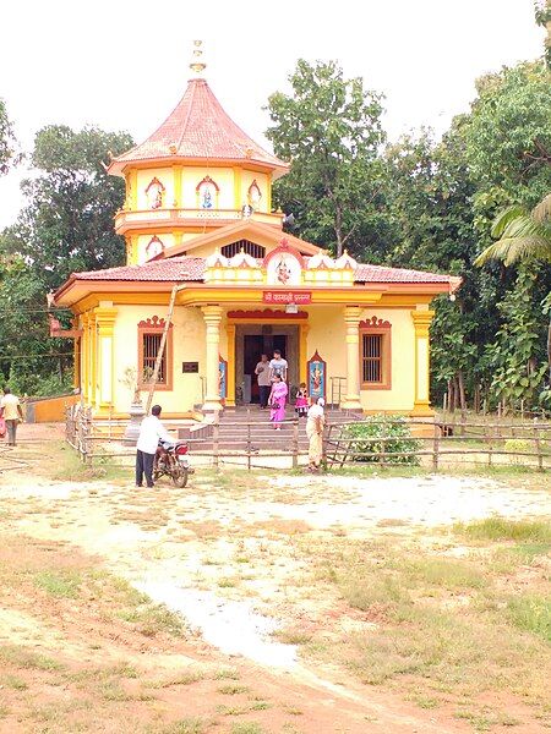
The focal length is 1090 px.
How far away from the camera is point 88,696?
754 centimetres

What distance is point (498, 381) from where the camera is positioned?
3672cm

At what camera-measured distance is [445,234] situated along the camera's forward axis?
39.6 m

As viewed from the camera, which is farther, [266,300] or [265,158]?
[265,158]

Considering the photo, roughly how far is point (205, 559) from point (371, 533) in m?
2.62

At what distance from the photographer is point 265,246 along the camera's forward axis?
98.2 feet

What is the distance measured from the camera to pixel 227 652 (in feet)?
28.8

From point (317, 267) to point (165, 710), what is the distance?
20.2 meters

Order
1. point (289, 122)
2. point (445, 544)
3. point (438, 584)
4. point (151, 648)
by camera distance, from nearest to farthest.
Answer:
point (151, 648)
point (438, 584)
point (445, 544)
point (289, 122)

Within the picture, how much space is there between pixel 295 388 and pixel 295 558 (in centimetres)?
1715

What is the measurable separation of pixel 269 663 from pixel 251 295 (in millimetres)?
18146

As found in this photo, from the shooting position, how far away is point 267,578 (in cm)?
1123

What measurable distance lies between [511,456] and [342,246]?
21787 millimetres

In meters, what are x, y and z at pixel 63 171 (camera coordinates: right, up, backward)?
(-8.92, 8.20, -45.97)

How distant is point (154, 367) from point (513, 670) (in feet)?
64.0

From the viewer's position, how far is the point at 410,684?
805 centimetres

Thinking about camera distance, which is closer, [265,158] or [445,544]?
[445,544]

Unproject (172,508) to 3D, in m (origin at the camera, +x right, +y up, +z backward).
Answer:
(-1.48, -2.02, -15.62)

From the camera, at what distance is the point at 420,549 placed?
12.6m

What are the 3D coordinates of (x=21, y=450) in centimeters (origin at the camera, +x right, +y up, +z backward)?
(-575, -190, -2480)

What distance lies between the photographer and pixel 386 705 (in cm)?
762

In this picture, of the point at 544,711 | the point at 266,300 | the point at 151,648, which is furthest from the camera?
the point at 266,300

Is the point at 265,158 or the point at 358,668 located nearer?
the point at 358,668
